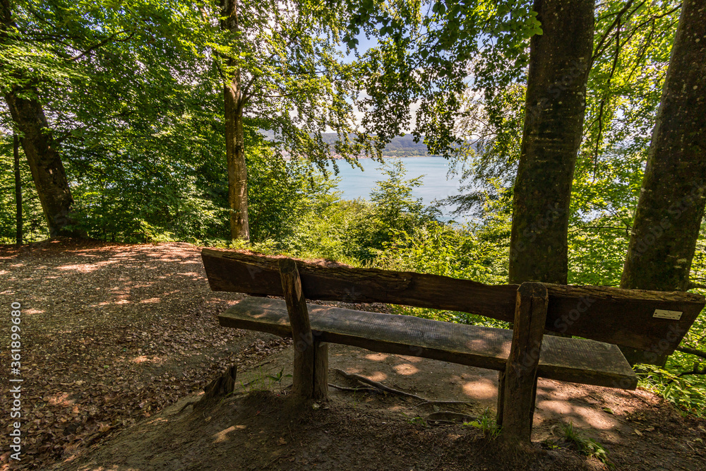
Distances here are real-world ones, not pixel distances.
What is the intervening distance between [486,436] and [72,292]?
7.14m

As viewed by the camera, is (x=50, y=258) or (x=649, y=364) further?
(x=50, y=258)

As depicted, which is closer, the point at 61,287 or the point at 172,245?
the point at 61,287

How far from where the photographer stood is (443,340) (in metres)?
2.30

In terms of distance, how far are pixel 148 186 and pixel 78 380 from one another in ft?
24.5

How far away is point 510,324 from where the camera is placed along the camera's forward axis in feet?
14.9

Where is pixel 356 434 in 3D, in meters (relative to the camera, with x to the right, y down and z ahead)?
(0.03, 1.61, 2.40)

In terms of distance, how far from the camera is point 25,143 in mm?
8180

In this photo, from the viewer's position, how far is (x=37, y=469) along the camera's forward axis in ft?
8.27

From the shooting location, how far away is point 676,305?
1.64m

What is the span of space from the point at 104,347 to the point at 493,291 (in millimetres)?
5028

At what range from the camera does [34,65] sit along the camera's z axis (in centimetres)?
586

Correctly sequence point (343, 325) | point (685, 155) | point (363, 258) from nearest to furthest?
point (343, 325) → point (685, 155) → point (363, 258)

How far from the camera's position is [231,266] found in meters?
2.41

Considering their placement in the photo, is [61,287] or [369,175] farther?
[369,175]

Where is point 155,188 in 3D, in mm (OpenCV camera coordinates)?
(-6303, -1511, 9500)

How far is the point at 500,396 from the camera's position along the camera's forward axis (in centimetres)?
237

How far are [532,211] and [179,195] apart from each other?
10.2 m

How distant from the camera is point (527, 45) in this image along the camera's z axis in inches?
175

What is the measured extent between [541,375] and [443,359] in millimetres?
667

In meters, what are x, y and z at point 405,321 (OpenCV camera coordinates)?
(0.46, 0.76, 2.61)

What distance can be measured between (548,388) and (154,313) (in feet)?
19.6

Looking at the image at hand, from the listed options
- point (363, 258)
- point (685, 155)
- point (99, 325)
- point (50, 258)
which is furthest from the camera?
point (363, 258)
